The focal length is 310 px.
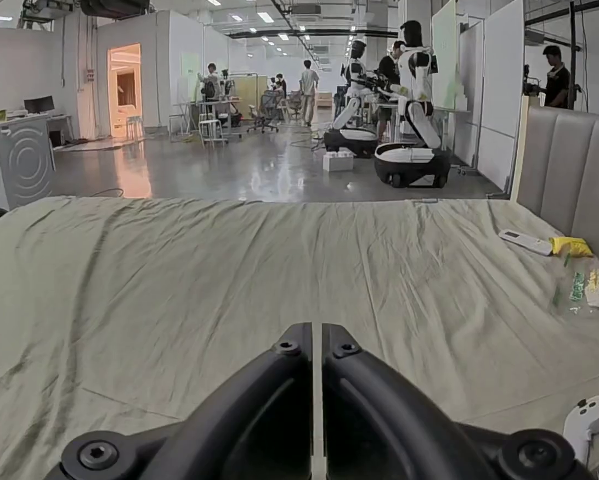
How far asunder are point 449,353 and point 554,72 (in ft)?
13.88

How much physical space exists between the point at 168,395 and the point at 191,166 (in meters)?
4.00

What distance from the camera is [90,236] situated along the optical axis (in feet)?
2.53

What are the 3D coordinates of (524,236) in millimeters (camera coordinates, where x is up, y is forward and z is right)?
(-10, 688, 593)

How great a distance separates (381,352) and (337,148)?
368.5 cm

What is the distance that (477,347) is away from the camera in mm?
411

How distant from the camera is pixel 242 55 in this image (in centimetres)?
620.6

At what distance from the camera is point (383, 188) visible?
275.7 cm

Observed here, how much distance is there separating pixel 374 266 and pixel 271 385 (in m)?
0.60

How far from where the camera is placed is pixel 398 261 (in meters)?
0.66

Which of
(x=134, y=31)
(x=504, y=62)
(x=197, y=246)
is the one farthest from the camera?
(x=134, y=31)

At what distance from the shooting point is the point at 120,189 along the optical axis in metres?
3.17

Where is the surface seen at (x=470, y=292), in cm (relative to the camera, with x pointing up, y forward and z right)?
(-10.9, 53.2, 32.1)

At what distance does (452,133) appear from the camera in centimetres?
377.8

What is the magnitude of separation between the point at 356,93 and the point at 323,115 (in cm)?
272.2

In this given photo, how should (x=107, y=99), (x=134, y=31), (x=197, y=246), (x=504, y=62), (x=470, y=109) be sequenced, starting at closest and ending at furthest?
1. (x=197, y=246)
2. (x=504, y=62)
3. (x=470, y=109)
4. (x=134, y=31)
5. (x=107, y=99)

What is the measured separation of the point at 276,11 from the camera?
237.27 inches

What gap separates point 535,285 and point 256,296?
552 mm

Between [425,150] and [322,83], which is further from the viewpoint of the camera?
[322,83]

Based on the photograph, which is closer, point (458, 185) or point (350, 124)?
point (458, 185)

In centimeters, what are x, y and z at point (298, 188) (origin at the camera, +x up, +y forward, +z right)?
(49.5, 295.9, -1.5)

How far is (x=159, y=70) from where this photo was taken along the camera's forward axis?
18.874 ft
